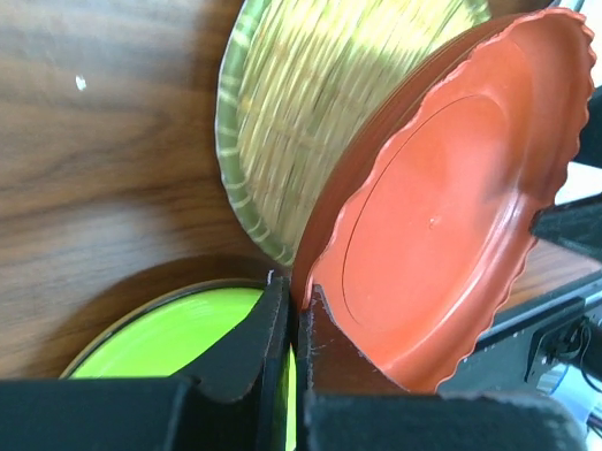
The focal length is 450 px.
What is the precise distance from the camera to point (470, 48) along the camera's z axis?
4.54 inches

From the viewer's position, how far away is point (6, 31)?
14.6 cm

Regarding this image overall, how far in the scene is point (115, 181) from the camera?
0.183 metres

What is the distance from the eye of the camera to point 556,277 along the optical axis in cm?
49.3

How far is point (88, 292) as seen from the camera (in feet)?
0.636

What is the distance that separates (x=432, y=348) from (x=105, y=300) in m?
0.156

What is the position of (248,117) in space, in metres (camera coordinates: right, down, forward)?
(-0.021, -0.044, 0.183)

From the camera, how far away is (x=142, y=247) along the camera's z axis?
200mm

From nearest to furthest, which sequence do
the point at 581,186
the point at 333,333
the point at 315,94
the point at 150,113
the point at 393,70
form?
the point at 333,333
the point at 150,113
the point at 315,94
the point at 393,70
the point at 581,186

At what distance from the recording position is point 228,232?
222 millimetres

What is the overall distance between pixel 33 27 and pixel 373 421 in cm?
17.0

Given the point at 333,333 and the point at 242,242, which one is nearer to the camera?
the point at 333,333

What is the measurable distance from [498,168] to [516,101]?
0.033 meters

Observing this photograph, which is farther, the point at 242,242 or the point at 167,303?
the point at 242,242

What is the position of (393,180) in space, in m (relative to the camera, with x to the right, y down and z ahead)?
(0.031, -0.015, 0.151)

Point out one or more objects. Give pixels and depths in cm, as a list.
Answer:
- woven yellow plate [327,85]: 20.9 cm
- red-brown plate [442,200]: 18.0 cm

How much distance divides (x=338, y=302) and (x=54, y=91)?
0.410 ft

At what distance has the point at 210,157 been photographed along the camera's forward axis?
202mm
